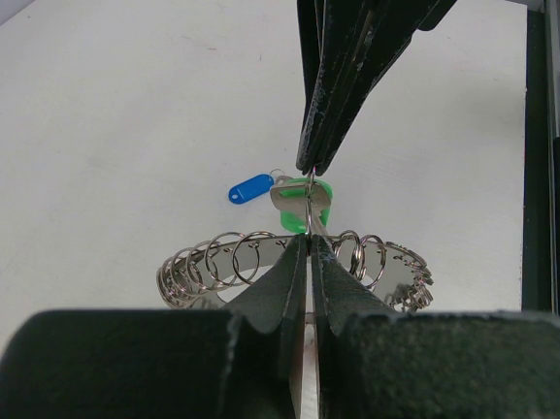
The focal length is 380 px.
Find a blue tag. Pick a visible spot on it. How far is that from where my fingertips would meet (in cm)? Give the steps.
Where the fingertips would meet: pixel (308, 243), depth ≈ 14.9 cm
Blue tag: pixel (255, 186), depth ≈ 38.8 cm
Forward = object depth − fingertip depth = 38.8 − 14.9 = 23.9 cm
Right of the fingertips ≈ -5.6 cm
Down from the fingertips ≈ -3.1 cm
Distance = √(forward² + right² + down²) = √(23.9² + (-5.6)² + (-3.1)²) = 24.7 cm
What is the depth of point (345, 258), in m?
0.162
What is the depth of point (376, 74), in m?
0.125
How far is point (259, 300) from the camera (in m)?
0.084
